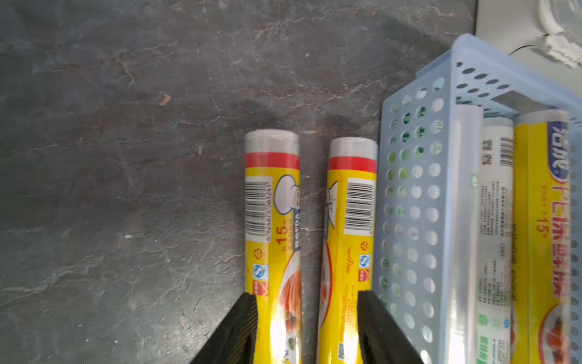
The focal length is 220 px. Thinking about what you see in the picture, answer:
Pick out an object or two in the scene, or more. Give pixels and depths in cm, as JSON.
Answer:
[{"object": "yellow rolls", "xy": [279, 250], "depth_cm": 14.5}, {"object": "perforated basket", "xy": [414, 208], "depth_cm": 16.1}, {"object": "matt grey desk", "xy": [121, 180], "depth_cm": 15.4}]

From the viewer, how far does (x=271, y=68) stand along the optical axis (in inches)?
7.46

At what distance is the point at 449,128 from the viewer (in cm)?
14.0

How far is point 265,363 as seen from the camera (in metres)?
0.142

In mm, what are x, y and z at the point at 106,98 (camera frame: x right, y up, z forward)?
(-122, 52, 154)

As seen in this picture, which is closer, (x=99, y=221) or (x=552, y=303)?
(x=99, y=221)

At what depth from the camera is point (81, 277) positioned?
146 mm

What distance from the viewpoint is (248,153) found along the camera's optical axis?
0.501 feet

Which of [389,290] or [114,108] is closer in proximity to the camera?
[114,108]

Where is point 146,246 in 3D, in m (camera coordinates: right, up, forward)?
(-0.098, -0.041, 0.157)

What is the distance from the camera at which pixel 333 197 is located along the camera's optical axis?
175mm

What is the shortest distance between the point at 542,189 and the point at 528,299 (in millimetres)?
97

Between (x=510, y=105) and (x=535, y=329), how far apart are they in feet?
0.638

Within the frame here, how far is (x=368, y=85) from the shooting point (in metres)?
0.219

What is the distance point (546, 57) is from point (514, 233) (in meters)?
0.198

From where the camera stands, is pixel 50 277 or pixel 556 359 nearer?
pixel 50 277

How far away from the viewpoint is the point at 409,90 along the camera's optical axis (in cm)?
18.2

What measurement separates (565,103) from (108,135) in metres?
0.384
